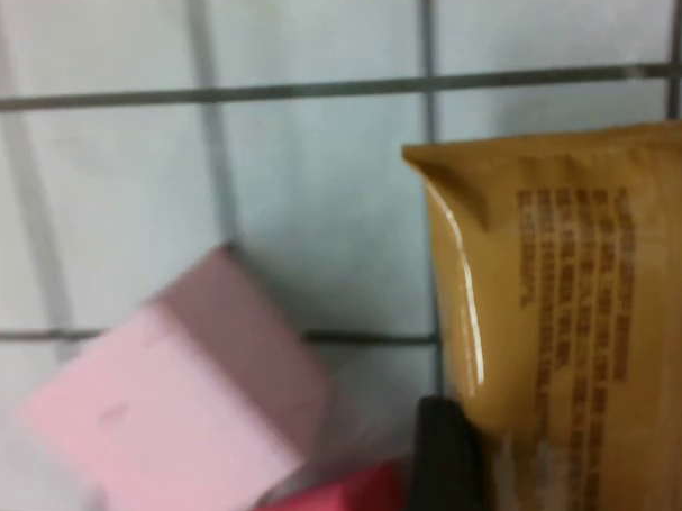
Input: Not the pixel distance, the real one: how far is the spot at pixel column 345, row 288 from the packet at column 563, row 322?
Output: Roughly 1.9 inches.
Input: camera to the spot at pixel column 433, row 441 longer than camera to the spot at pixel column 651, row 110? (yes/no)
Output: No
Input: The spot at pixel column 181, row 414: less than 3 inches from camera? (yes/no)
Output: No
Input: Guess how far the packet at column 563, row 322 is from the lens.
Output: Its depth is about 4.2 inches.
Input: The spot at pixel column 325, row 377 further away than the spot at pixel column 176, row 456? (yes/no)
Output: Yes
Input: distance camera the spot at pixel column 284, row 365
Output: It's about 5.3 inches away.
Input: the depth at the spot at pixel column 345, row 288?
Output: The camera is 5.5 inches from the spot at pixel column 345, row 288.
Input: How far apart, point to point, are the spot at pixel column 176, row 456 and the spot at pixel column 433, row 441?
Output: About 1.9 inches.
